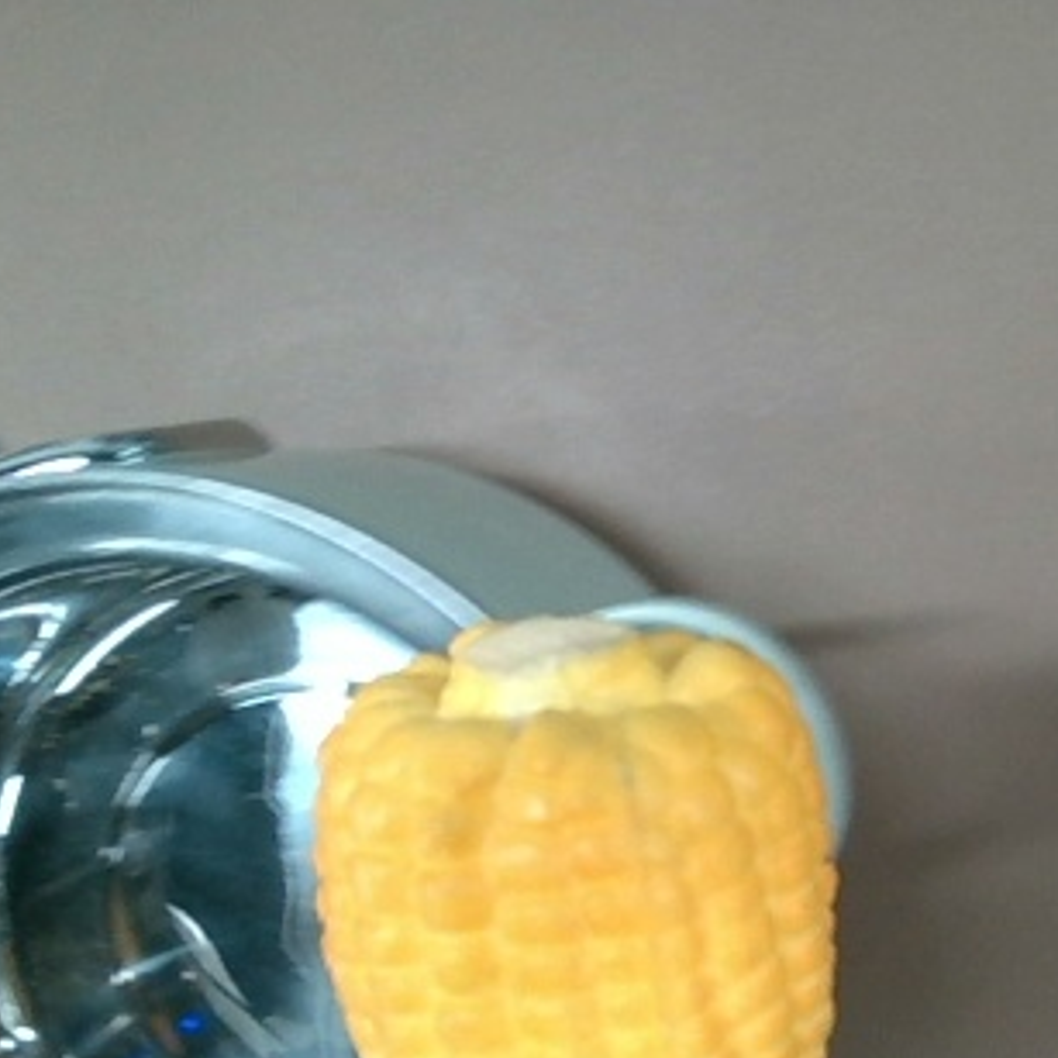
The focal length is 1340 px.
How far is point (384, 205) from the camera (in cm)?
37.2
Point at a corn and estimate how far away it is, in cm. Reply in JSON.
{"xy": [577, 846], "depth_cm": 10.7}
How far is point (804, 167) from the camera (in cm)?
35.3
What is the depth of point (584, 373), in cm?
36.9
